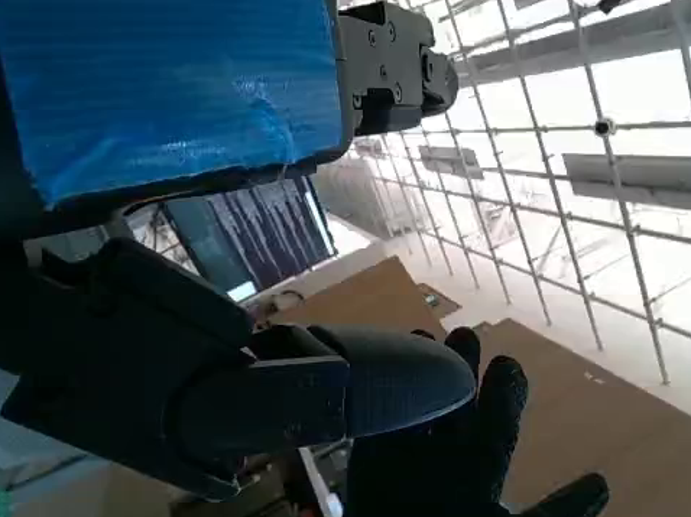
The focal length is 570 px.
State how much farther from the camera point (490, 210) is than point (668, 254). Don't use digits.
One hundred thirty-three centimetres.
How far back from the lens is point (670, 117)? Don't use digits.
Two hundred forty-six centimetres.
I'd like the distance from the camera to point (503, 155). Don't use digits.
Three hundred seventy-seven centimetres.
